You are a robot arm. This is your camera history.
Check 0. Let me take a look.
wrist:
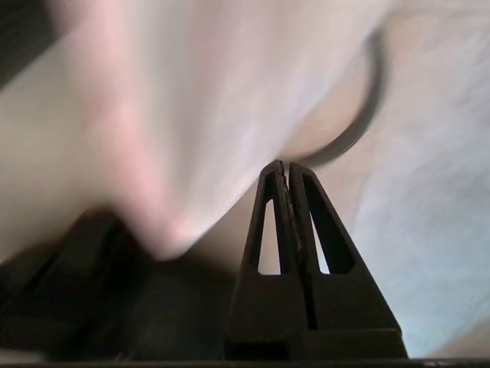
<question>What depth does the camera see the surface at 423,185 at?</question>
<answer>45.7 cm, roughly.</answer>
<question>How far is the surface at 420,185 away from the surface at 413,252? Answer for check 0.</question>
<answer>Best guess: 15.9 cm.</answer>
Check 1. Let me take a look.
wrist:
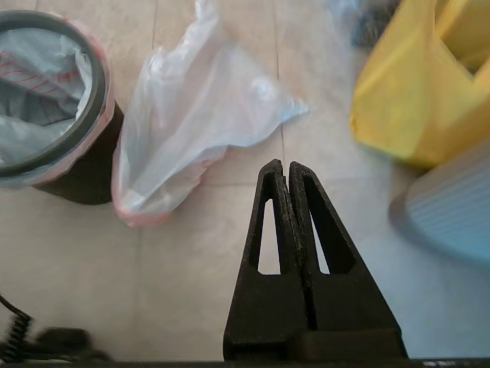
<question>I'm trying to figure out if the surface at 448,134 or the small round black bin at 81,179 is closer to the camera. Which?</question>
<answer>The surface at 448,134, I think.</answer>
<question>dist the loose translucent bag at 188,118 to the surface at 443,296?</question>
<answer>I'd say 59.5 cm.</answer>
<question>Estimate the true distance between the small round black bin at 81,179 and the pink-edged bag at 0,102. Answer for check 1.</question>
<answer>Estimated: 17.7 cm.</answer>
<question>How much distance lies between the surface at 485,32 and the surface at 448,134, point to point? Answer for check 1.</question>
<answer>The distance is about 14.7 cm.</answer>
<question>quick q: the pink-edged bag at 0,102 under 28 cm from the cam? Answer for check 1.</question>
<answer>no</answer>
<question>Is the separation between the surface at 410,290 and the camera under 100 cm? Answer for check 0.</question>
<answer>yes</answer>
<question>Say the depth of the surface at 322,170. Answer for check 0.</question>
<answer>I'd estimate 45.7 cm.</answer>
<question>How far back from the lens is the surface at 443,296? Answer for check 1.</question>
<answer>Somewhere near 62.6 cm.</answer>
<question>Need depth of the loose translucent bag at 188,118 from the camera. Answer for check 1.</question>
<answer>Its depth is about 56.1 cm.</answer>
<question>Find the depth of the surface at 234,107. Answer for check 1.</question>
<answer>It's 63.6 cm away.</answer>
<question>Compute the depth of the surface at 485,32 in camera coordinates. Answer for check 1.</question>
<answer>The camera is 42.7 cm from the surface at 485,32.</answer>
